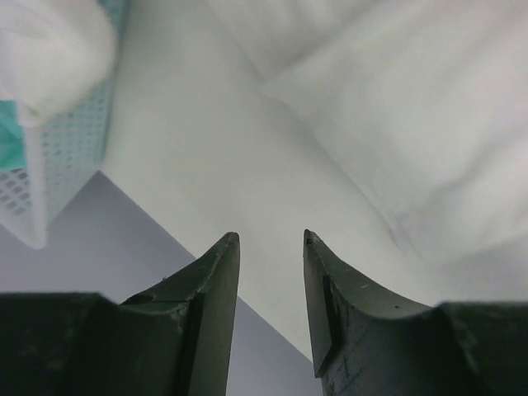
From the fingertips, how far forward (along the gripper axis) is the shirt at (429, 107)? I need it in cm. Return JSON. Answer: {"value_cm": 7.5}
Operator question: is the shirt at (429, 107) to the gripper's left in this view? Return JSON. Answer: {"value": false}
